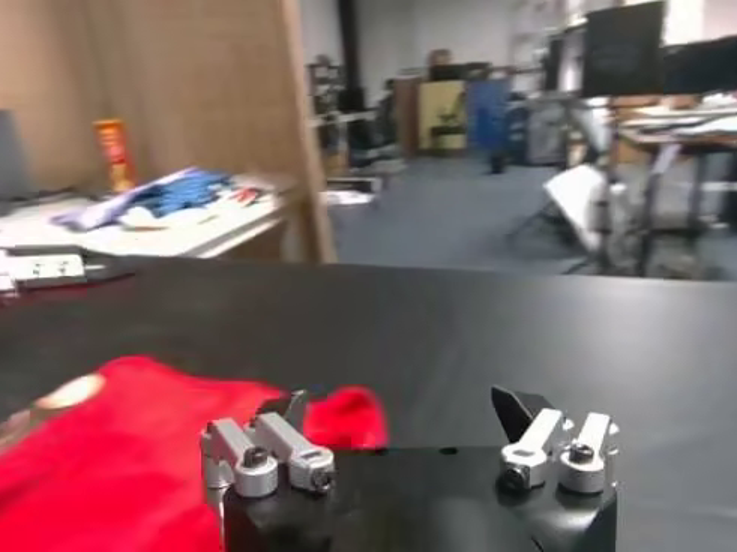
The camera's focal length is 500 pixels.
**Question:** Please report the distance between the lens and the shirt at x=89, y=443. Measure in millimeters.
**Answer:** Relative to the camera, the shirt at x=89, y=443 sits at a depth of 314 millimeters.

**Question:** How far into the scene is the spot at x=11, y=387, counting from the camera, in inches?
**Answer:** The z-distance from the camera to the spot at x=11, y=387 is 17.4 inches.

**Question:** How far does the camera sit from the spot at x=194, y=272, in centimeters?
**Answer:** The camera sees the spot at x=194, y=272 at a depth of 70.4 centimeters.

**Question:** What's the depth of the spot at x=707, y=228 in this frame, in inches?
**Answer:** From the viewpoint of this photo, the spot at x=707, y=228 is 120.5 inches away.

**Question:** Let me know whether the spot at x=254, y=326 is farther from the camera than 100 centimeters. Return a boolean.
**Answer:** False

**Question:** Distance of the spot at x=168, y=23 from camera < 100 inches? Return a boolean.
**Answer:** True

